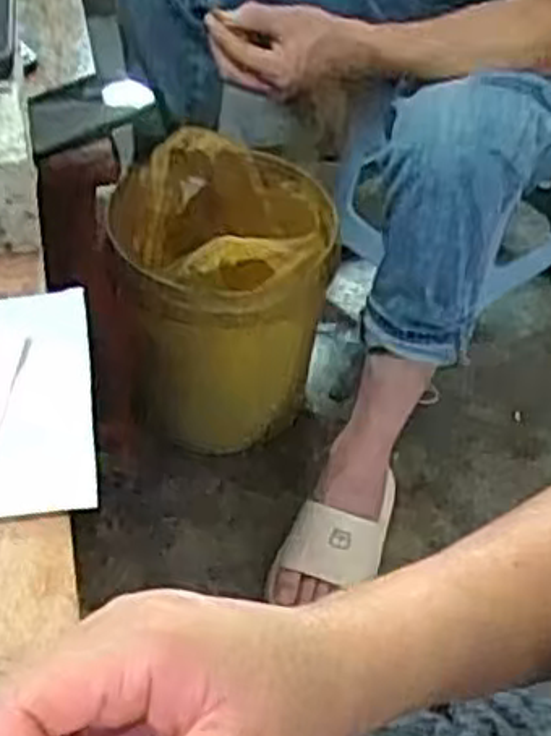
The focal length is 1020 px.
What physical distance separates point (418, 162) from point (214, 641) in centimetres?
81.8

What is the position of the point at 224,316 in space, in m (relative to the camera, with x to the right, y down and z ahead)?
(-0.057, -0.052, 1.174)

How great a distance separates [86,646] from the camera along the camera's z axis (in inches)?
10.31

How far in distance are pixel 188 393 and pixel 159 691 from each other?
1.02 meters

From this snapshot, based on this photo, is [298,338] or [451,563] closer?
[451,563]

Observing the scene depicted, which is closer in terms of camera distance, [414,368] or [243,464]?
[414,368]

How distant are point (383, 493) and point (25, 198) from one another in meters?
0.80

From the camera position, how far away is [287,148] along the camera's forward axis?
1850 mm

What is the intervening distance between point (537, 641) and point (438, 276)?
0.76 m

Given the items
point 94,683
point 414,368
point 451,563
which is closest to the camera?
point 94,683

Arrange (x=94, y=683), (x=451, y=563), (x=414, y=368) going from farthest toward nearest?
(x=414, y=368) → (x=451, y=563) → (x=94, y=683)

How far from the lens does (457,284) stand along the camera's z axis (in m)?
1.08

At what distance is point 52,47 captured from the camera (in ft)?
3.66

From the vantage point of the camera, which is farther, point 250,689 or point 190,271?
point 190,271

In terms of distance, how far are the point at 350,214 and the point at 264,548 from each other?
52.7 centimetres

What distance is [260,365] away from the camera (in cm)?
123.6

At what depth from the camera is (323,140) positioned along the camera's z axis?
5.982 feet

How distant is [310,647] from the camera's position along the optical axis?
0.926 ft

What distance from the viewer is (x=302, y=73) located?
1020mm

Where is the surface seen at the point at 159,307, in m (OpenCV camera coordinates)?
(-0.132, -0.064, 1.195)

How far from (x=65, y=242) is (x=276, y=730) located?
93.9cm

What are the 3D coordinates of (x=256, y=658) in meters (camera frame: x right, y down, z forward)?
(-0.005, 0.080, 0.272)

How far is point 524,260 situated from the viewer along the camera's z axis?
1.62 meters
